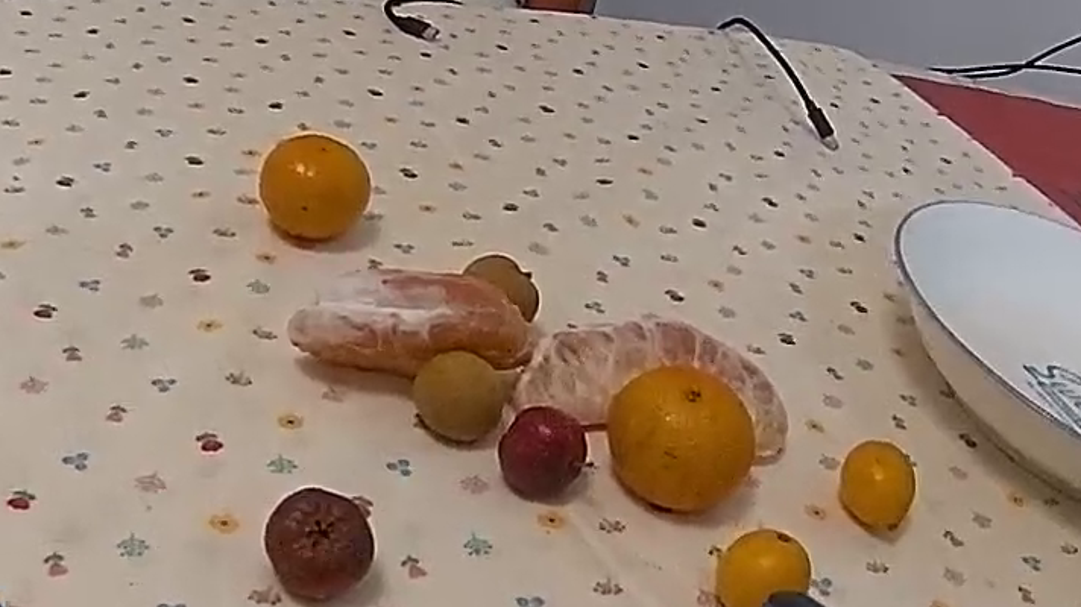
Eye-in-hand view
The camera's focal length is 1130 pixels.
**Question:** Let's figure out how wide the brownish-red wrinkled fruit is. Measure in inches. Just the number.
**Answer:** 1.0

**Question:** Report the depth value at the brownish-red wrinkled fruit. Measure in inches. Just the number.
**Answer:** 10.1

